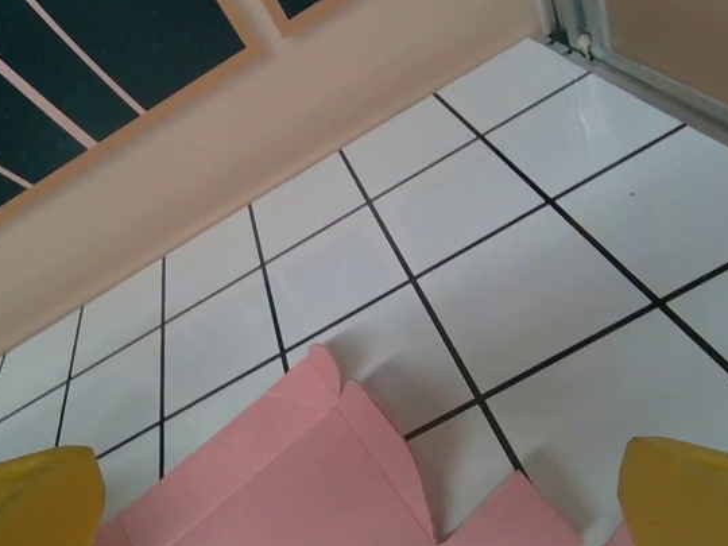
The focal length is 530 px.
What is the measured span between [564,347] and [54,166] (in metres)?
0.449

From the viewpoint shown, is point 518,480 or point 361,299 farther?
point 361,299

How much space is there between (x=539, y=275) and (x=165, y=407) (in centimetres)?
26.8

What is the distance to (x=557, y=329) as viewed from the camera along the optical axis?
28.2cm

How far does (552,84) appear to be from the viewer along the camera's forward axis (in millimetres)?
421

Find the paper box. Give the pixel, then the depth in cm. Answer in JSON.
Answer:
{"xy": [306, 486], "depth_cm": 28.5}

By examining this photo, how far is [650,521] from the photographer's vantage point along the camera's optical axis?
8.6 centimetres

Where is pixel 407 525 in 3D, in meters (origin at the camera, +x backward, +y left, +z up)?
(-0.249, -0.020, -0.118)

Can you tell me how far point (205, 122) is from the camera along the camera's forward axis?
1.578 ft

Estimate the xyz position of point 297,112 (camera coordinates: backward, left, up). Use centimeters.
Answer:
(-49.7, 6.3, 15.0)

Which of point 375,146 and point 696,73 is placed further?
point 375,146

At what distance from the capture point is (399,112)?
1.627 feet

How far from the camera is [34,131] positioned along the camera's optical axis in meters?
0.447

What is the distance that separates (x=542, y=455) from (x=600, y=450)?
25 millimetres

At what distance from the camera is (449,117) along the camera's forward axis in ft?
1.490

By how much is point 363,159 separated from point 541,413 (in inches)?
11.16

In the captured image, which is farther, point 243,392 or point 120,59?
point 120,59

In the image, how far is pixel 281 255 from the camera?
1.412 feet
